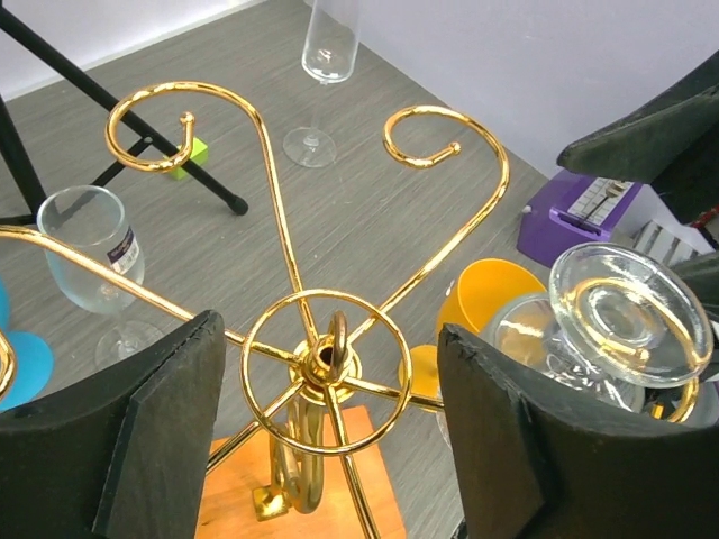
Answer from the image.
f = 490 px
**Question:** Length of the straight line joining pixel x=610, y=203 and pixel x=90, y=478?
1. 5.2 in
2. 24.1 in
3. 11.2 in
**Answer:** 2

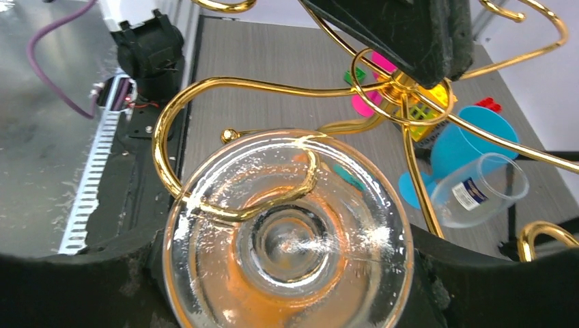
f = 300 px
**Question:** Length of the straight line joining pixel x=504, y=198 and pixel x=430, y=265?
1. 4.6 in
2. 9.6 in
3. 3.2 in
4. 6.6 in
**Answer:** 2

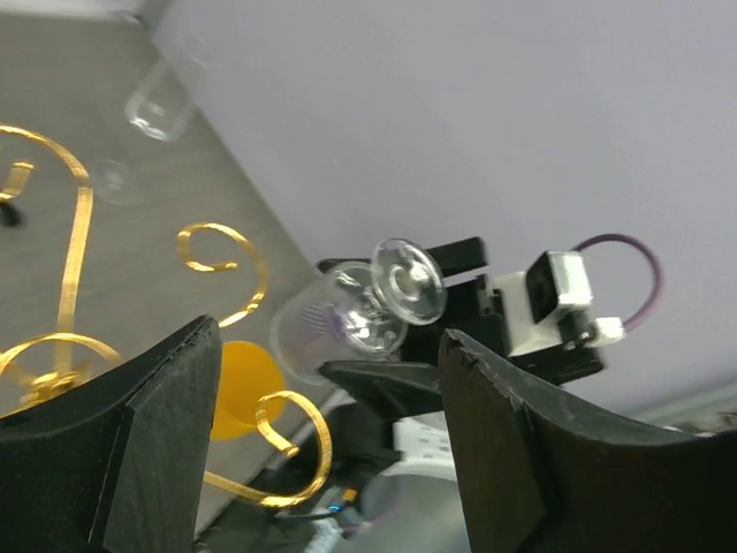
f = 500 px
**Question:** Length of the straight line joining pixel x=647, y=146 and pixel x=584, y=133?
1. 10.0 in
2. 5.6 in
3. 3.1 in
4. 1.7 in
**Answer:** 3

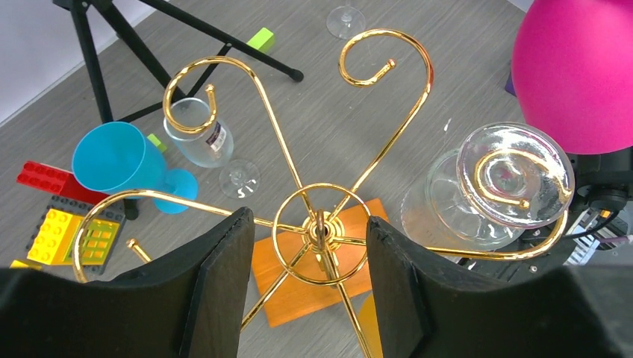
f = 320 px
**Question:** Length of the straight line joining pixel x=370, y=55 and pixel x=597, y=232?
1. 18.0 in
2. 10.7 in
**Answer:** 1

